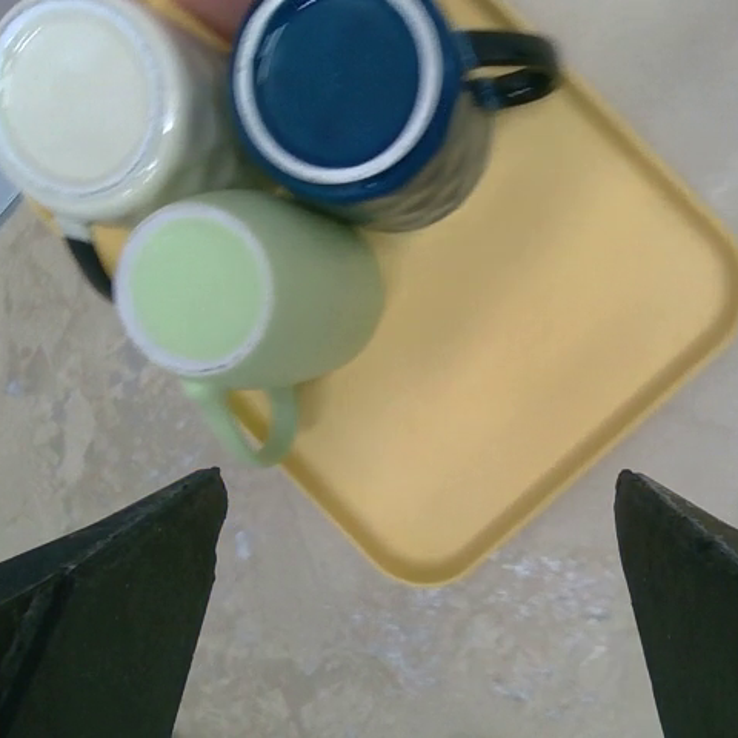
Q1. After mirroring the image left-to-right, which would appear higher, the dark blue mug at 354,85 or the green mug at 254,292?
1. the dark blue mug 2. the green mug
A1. 1. the dark blue mug

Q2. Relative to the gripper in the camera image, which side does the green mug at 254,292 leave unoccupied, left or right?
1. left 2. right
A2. 2. right

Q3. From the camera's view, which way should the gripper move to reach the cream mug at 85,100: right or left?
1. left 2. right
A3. 1. left

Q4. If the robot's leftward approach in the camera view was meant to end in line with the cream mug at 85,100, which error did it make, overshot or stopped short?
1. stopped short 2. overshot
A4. 1. stopped short

